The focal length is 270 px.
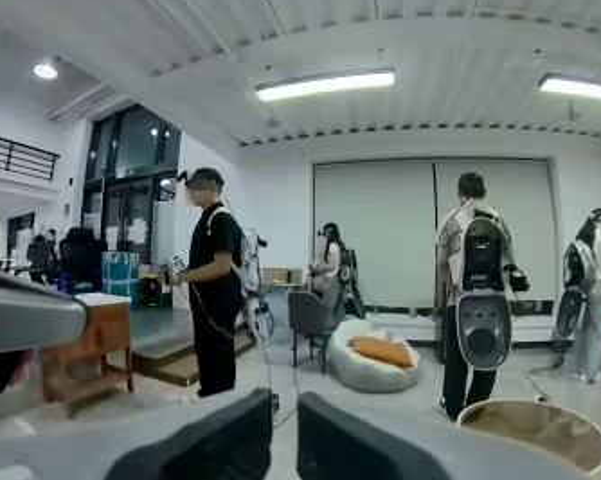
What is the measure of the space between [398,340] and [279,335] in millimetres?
1452

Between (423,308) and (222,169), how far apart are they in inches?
148.66

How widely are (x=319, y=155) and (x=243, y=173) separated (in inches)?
48.76

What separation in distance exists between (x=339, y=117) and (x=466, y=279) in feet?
8.647

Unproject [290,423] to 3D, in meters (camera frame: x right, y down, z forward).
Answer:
(-0.052, 1.233, 1.612)

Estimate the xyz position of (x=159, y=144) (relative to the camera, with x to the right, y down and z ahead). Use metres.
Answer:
(-3.001, -2.091, 5.298)

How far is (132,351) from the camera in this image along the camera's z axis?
2181 mm

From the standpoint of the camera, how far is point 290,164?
160.83 inches

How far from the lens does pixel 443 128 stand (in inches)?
137.26

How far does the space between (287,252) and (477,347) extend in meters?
2.865

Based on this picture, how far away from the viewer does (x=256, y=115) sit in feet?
10.896

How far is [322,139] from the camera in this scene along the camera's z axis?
12.978ft

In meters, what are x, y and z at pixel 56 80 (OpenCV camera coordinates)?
(-5.646, -3.913, 4.561)

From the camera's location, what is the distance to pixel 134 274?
3.773 meters

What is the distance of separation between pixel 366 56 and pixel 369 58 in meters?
0.045

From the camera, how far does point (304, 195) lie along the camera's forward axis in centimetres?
399.5

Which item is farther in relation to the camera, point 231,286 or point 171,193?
point 171,193

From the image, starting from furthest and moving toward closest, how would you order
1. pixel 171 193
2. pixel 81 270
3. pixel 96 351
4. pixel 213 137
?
pixel 171 193
pixel 213 137
pixel 81 270
pixel 96 351

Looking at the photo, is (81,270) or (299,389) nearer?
(299,389)

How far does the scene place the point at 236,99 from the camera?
114.97 inches

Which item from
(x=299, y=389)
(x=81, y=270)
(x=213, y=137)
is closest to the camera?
(x=299, y=389)

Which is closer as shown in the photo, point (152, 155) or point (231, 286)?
point (231, 286)

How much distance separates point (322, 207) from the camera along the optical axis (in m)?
4.098
